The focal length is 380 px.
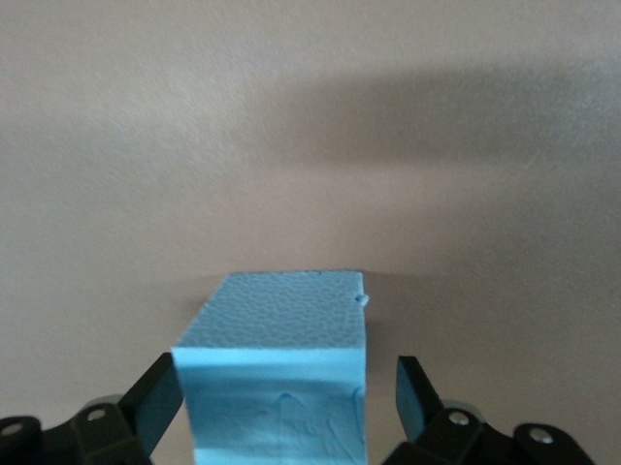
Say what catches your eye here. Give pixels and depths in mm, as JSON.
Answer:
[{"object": "blue block", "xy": [277, 373], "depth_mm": 105}]

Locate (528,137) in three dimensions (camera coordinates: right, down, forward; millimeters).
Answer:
(77, -36, 133)

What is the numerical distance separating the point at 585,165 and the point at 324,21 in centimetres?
10.6

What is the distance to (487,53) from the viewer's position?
0.127m

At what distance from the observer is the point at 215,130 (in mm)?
142

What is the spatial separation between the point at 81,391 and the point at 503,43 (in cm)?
23.8

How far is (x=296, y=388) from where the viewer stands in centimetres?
10.6

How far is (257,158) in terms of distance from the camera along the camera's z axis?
144 millimetres

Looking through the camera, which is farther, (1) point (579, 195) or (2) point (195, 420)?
(1) point (579, 195)

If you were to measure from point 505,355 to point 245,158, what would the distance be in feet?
0.447

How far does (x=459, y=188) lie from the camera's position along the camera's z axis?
14.1cm

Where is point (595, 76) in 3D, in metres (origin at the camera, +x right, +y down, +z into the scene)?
(0.095, -0.054, 0.126)

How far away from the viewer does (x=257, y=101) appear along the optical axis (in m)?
0.138

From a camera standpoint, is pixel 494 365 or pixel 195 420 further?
pixel 494 365

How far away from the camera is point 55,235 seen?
0.162 meters

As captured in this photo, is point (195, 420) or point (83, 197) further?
point (83, 197)

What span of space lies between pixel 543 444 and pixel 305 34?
141 millimetres

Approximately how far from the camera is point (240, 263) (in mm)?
158
